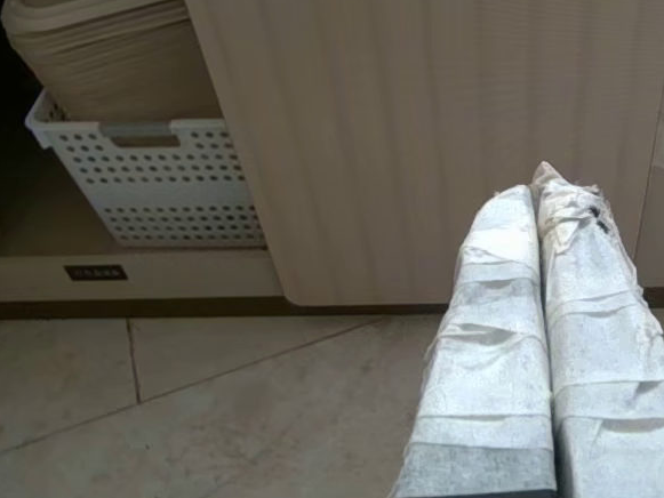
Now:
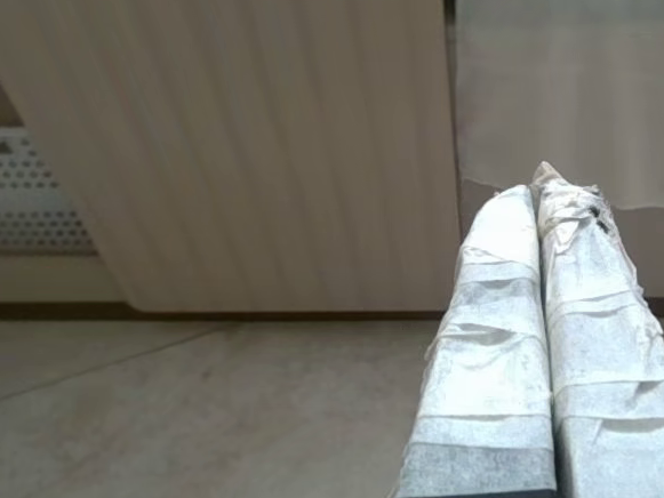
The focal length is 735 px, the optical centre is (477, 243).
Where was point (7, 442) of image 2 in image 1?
[174, 440]
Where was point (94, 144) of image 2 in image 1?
[289, 135]
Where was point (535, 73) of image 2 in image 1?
out of view
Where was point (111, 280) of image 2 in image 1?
[266, 274]
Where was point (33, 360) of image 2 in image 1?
[185, 357]
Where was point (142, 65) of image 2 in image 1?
[358, 53]
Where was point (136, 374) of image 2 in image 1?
[294, 369]
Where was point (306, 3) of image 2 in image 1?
out of view
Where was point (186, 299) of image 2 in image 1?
[346, 293]
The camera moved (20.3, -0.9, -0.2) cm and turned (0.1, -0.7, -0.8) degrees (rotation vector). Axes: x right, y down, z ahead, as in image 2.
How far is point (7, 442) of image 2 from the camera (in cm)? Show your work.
In image 1: (174, 440)
Lens distortion: too large to triangulate
Depth ≈ 83.0 cm
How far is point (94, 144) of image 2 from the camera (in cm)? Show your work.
In image 1: (289, 135)
Lens distortion: small
With the camera's turn undone = (289, 135) rotated by (-0.1, 0.7, 0.8) degrees = (300, 134)
Shift in x = 300 − 94 = 206 px
Pixels from centre = 300 − 477 = -177 px
Depth = (focal length × move right − pixels from centre × move ahead) / shift = (735 × 20.3 − (-177) × (-0.2)) / 206 = (14920.5 − 35.4) / 206 = 14885.1 / 206 = 72.3 cm
